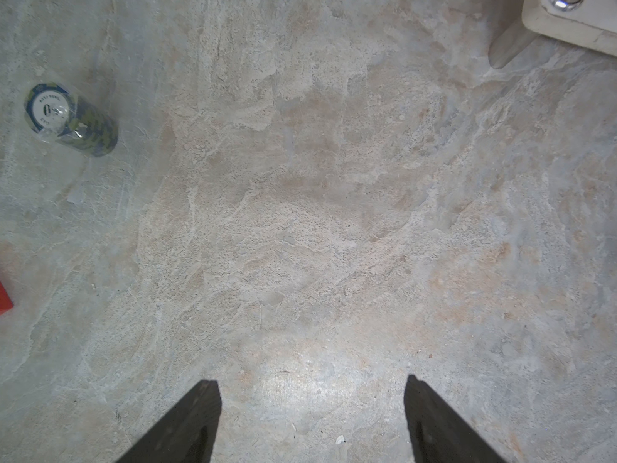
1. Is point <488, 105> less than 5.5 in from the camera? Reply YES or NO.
NO.
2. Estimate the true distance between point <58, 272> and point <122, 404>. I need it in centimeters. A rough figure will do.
13 cm.
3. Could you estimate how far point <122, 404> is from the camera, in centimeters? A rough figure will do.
24 cm.
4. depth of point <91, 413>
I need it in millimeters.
236 mm.
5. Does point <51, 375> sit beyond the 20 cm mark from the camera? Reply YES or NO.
YES.
